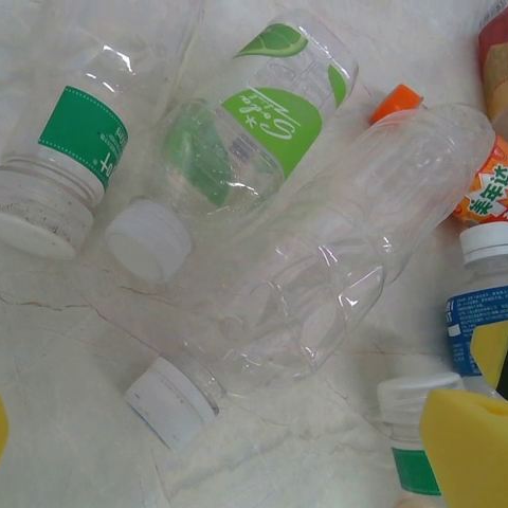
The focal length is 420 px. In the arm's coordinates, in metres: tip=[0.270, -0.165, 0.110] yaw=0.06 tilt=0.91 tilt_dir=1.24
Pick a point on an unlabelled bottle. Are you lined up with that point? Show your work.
Unlabelled bottle: pixel (301, 286)
Going straight down, the gripper lands at: (130, 414)
Offset right in the image ≈ 0.058 m
Offset up in the image ≈ 0.048 m
Image right, in the arm's axes = (cos(yaw), sin(yaw)) = (cos(0.06), sin(0.06)) = (0.998, 0.060)
Image up, in the arm's axes = (-sin(yaw), cos(yaw)) = (-0.060, 0.998)
Move = offset right × image right + offset up × image up = 0.058 × (0.998, 0.060) + 0.048 × (-0.060, 0.998) = (0.055, 0.051) m
Goal = tip + move = (0.270, -0.165) + (0.055, 0.051) = (0.325, -0.114) m
Length of the move = √(0.055² + 0.051²) = 0.075 m
Lined up (within 0.02 m)? 0.075 ≥ 0.02, so no
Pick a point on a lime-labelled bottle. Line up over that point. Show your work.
Lime-labelled bottle: pixel (248, 127)
Going straight down, the gripper lands at: (130, 414)
Offset right in the image ≈ 0.033 m
Offset up in the image ≈ 0.111 m
Image right, in the arm's axes = (cos(yaw), sin(yaw)) = (cos(0.06), sin(0.06)) = (0.998, 0.060)
Image up, in the arm's axes = (-sin(yaw), cos(yaw)) = (-0.060, 0.998)
Move = offset right × image right + offset up × image up = 0.033 × (0.998, 0.060) + 0.111 × (-0.060, 0.998) = (0.026, 0.113) m
Goal = tip + move = (0.270, -0.165) + (0.026, 0.113) = (0.296, -0.052) m
Length of the move = √(0.026² + 0.113²) = 0.116 m
Lined up already (within 0.02 m)? 0.116 ≥ 0.02, so no
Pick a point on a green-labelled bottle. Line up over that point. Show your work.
Green-labelled bottle: pixel (73, 138)
Going straight down, the gripper lands at: (130, 414)
Offset right in the image ≈ -0.033 m
Offset up in the image ≈ 0.093 m
Image right, in the arm's axes = (cos(yaw), sin(yaw)) = (cos(0.06), sin(0.06)) = (0.998, 0.060)
Image up, in the arm's axes = (-sin(yaw), cos(yaw)) = (-0.060, 0.998)
Move = offset right × image right + offset up × image up = -0.033 × (0.998, 0.060) + 0.093 × (-0.060, 0.998) = (-0.039, 0.091) m
Goal = tip + move = (0.270, -0.165) + (-0.039, 0.091) = (0.231, -0.074) m
Length of the move = √((-0.039)² + 0.091²) = 0.099 m
Lined up already (within 0.02 m)? 0.099 ≥ 0.02, so no
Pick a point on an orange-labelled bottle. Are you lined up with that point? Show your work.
Orange-labelled bottle: pixel (502, 191)
Going straight down, the gripper lands at: (130, 414)
Offset right in the image ≈ 0.220 m
Offset up in the image ≈ 0.128 m
Image right, in the arm's axes = (cos(yaw), sin(yaw)) = (cos(0.06), sin(0.06)) = (0.998, 0.060)
Image up, in the arm's axes = (-sin(yaw), cos(yaw)) = (-0.060, 0.998)
Move = offset right × image right + offset up × image up = 0.220 × (0.998, 0.060) + 0.128 × (-0.060, 0.998) = (0.212, 0.141) m
Goal = tip + move = (0.270, -0.165) + (0.212, 0.141) = (0.482, -0.024) m
Length of the move = √(0.212² + 0.141²) = 0.255 m
Lined up (within 0.02 m)? 0.255 ≥ 0.02, so no
